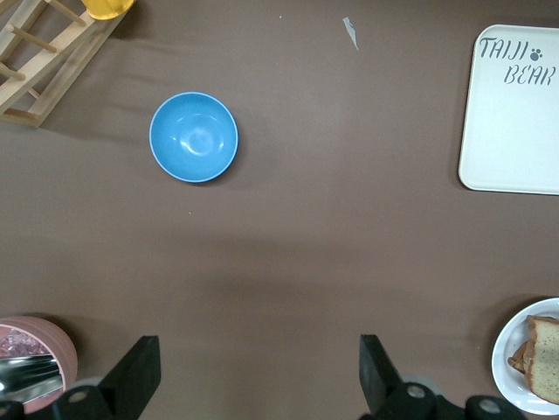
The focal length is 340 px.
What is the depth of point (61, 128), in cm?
55.5
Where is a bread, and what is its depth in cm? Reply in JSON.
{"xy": [540, 359], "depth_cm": 56.6}
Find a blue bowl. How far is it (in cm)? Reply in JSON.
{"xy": [193, 129], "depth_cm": 54.5}
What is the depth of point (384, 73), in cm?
54.8
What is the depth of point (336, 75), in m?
0.55
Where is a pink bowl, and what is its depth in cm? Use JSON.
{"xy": [49, 334], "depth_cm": 53.2}
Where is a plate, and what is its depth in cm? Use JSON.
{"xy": [509, 380], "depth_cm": 61.0}
